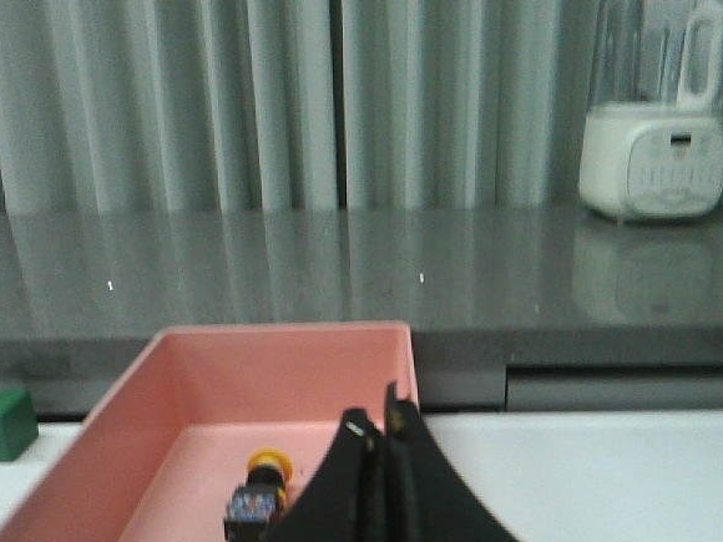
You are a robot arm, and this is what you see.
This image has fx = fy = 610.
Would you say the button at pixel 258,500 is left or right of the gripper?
I'd say left.
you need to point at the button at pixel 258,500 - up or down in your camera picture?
Down.
